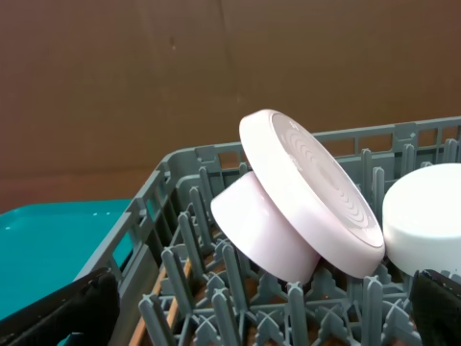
Query: Relative to the gripper, is the white bowl at (458, 231) on the left? Reply YES or NO.
Result: NO
Query: How far past the fingertips, in the pointing direction, is the white bowl at (458, 231)? Reply in plain English.
Result: The forward distance from the fingertips along the gripper's axis to the white bowl at (458, 231) is 119 millimeters.
